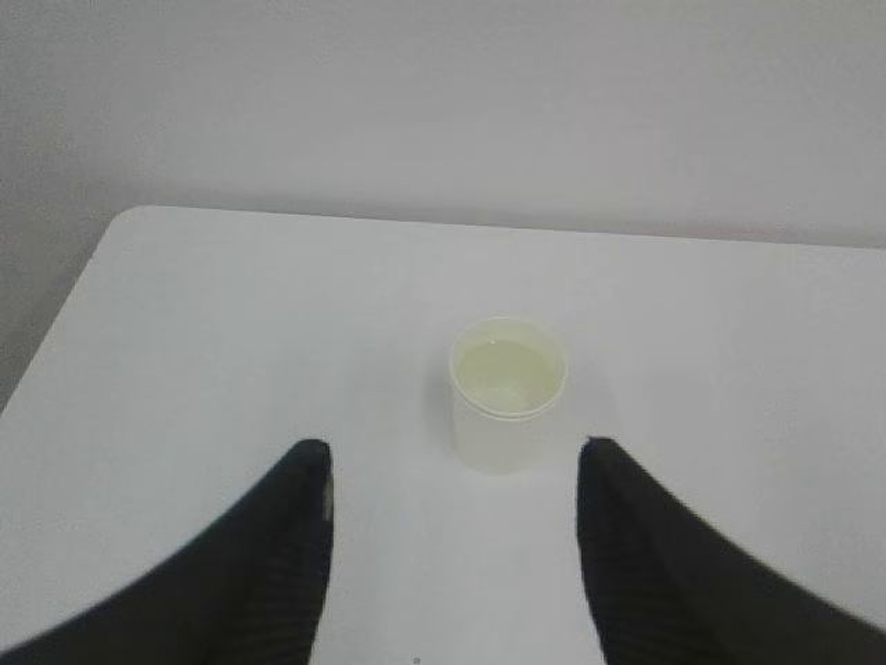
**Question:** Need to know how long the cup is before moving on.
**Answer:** ~0.102 m

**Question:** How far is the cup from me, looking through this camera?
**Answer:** ~0.459 m

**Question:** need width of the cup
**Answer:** ~0.064 m

